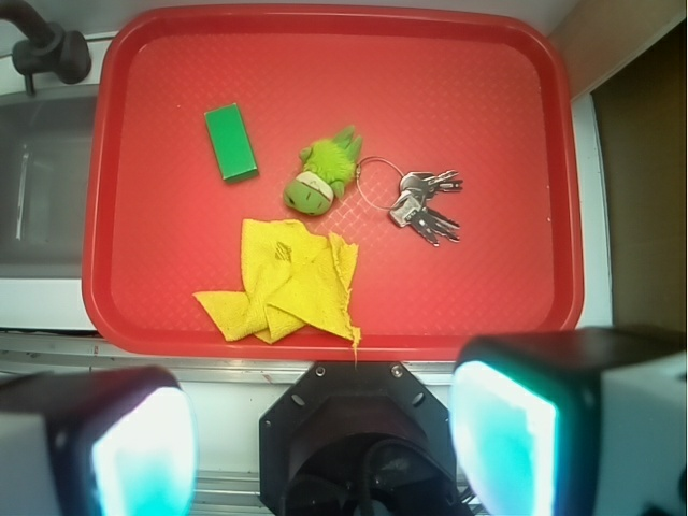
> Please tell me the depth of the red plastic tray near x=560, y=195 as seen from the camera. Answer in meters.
0.296
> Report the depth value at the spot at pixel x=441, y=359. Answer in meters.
0.279
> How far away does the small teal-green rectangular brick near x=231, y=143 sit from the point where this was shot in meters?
0.290
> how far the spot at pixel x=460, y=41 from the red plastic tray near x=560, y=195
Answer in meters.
0.166
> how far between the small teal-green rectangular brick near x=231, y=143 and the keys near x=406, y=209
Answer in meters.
0.154
